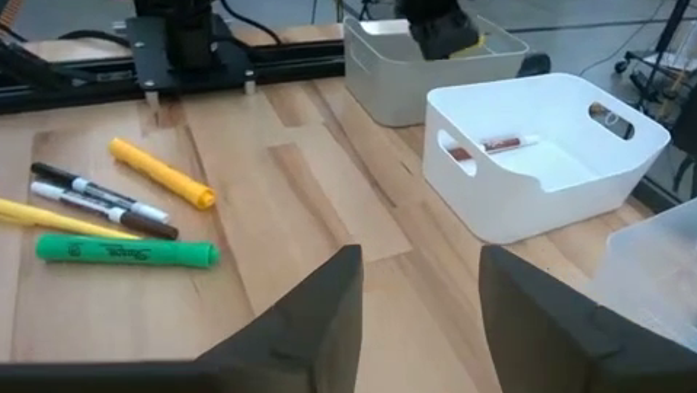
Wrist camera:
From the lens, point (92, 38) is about 622 mm away.
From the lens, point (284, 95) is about 564 mm away.
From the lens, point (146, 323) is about 314 mm away.
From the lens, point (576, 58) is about 2900 mm away.
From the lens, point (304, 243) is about 378 mm away.
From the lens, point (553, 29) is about 3278 mm away.
